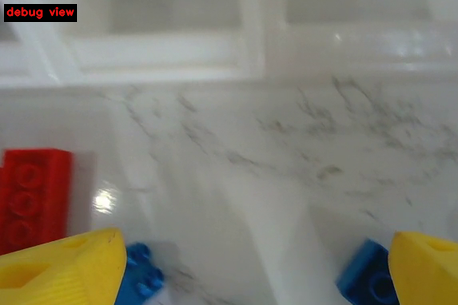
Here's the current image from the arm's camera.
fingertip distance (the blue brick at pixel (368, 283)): 0.09 metres
